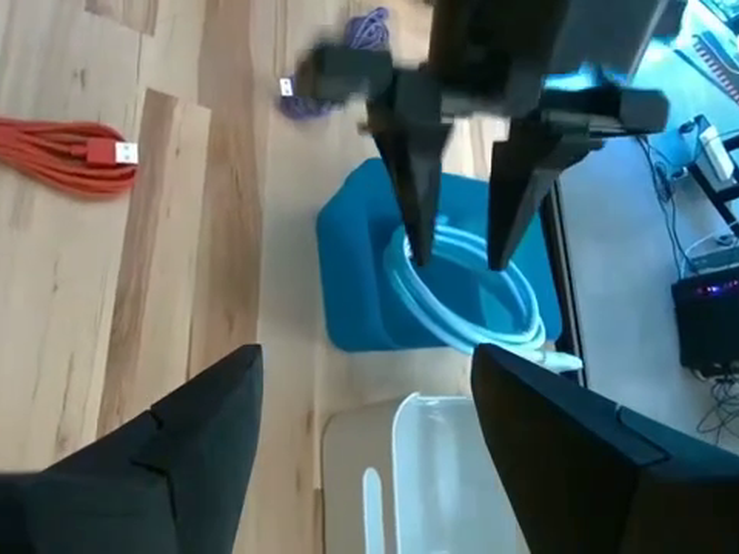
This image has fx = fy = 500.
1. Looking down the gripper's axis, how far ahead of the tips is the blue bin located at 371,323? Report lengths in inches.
6.8
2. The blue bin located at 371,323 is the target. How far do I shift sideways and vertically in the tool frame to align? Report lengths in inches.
right: 0.6; down: 2.9
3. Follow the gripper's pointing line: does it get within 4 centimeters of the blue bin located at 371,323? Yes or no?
no
